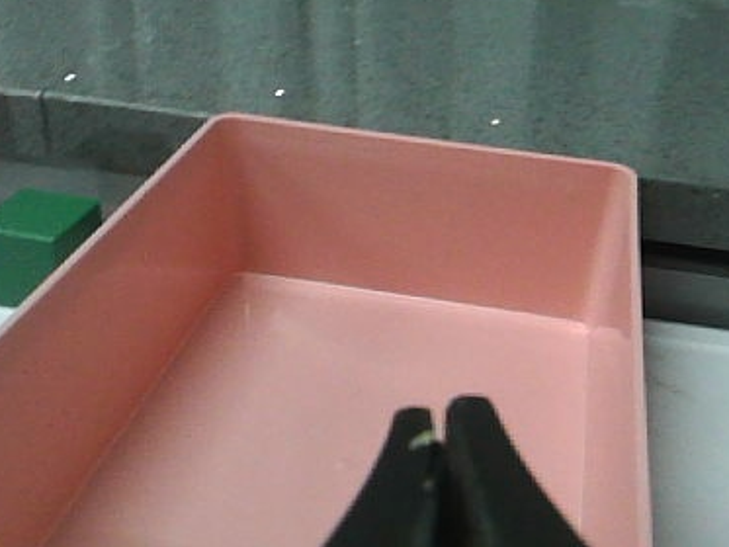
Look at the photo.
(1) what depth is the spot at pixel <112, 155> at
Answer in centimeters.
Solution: 59.0
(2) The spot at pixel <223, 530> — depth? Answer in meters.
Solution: 0.420
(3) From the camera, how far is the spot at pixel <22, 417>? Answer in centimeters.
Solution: 38.6
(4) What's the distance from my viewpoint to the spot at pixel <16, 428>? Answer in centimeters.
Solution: 38.3
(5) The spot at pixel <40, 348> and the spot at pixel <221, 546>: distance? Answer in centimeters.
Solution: 11.0
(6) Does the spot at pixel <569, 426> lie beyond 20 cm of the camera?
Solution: Yes.
